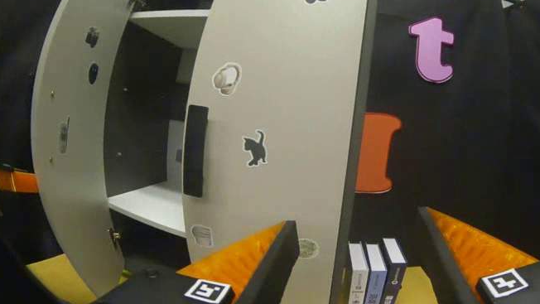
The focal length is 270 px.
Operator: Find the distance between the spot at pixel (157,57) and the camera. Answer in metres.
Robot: 0.623 m.
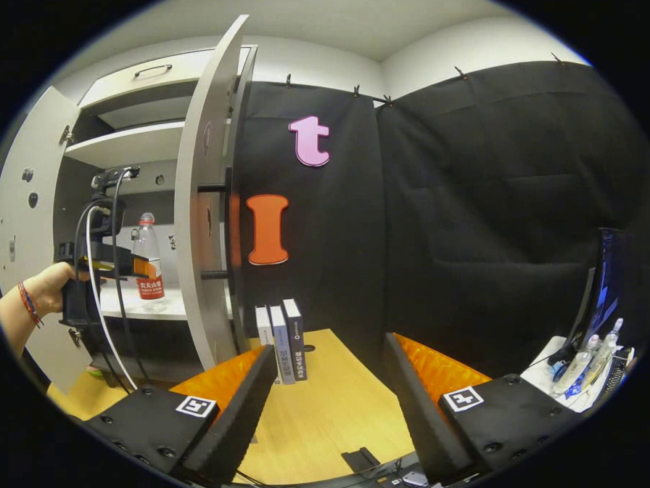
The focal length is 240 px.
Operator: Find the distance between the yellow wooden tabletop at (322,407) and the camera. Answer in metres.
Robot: 0.503 m.
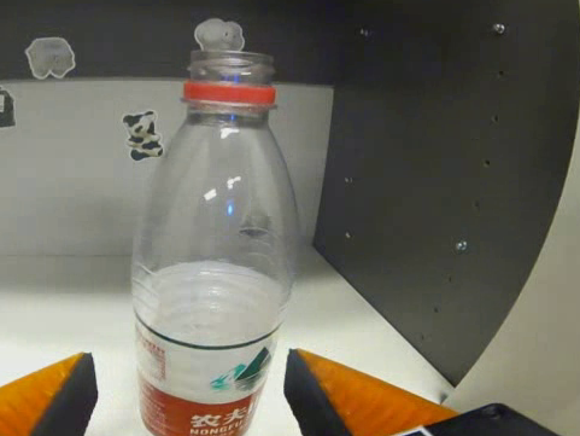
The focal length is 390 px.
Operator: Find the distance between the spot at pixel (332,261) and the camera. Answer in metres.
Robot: 0.415 m.
